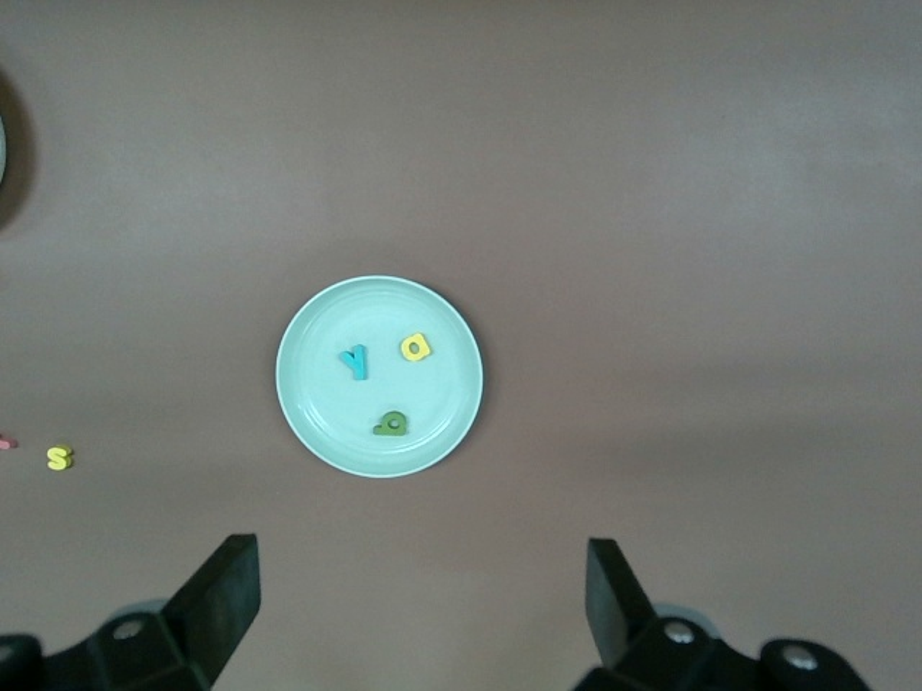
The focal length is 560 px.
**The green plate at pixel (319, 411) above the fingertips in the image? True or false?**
true

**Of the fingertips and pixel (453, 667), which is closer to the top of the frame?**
the fingertips

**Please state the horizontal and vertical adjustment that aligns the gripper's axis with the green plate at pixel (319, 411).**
13.1 cm to the left / 4.9 cm down

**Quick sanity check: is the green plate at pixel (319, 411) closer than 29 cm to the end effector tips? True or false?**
false

